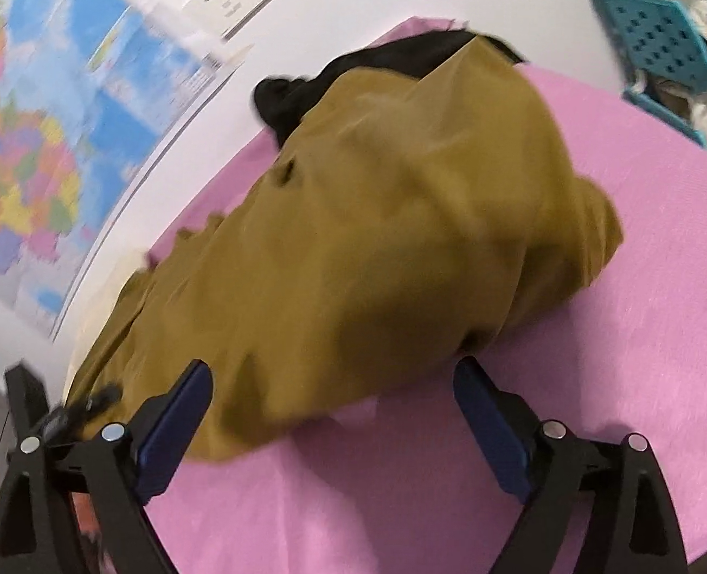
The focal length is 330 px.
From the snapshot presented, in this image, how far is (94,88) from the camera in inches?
13.57

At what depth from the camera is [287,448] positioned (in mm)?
158

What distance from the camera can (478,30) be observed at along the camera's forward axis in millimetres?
384

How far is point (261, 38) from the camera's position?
1.209ft

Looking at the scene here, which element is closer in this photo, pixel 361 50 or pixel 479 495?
pixel 479 495

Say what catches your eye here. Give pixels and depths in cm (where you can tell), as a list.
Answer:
- wall map (48,140)
- sheet (436,476): 10.8 cm

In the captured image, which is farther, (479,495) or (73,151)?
(73,151)

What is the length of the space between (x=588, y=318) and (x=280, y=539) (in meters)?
0.165

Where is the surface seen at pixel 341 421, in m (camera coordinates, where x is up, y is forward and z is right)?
(-0.063, 0.149, -0.005)

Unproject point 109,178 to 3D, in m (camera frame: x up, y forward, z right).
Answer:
(0.191, 0.458, -0.430)

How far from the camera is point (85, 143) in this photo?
1.320 ft

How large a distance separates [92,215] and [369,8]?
60.7 centimetres

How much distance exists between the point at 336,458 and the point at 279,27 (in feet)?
1.658

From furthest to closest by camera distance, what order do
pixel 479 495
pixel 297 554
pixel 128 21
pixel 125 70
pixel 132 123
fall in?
1. pixel 132 123
2. pixel 125 70
3. pixel 128 21
4. pixel 297 554
5. pixel 479 495

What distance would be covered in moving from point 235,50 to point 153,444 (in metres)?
0.503

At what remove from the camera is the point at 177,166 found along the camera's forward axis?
0.475 metres

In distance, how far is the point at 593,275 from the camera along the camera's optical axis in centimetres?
10.3

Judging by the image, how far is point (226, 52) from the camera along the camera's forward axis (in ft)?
1.224
